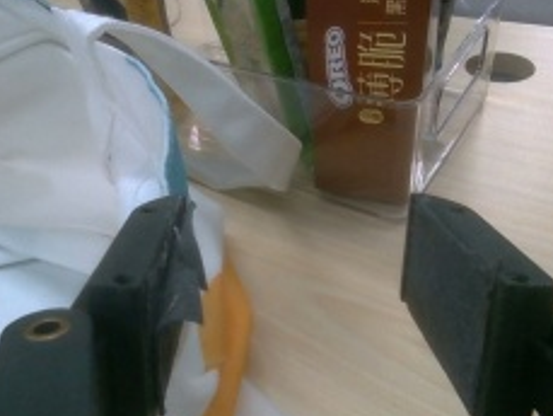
Q: dist the surface at x=404, y=182 to the surface at x=496, y=356?
A: 21.0 centimeters
Q: Which is further off, the surface at x=464, y=88 or the surface at x=404, y=182?
A: the surface at x=464, y=88
Q: Which sits in front relative to the camera, the surface at x=290, y=235 or the surface at x=496, y=255?
A: the surface at x=496, y=255
Q: How far does the surface at x=249, y=281 lie from the point of view of this shot?
A: 27.3 centimeters
Q: What's the distance to the surface at x=257, y=10 from the camera position?
A: 24.6 centimeters
Q: For this image, determine the depth of the surface at x=496, y=356.
A: 7.5 centimeters
Q: Give an estimate of the distance between the surface at x=249, y=281 and the surface at x=496, y=255.
A: 20.2 centimeters
Q: In the actual world, the surface at x=257, y=10 is how far from the surface at x=290, y=235?
A: 12.0 centimeters
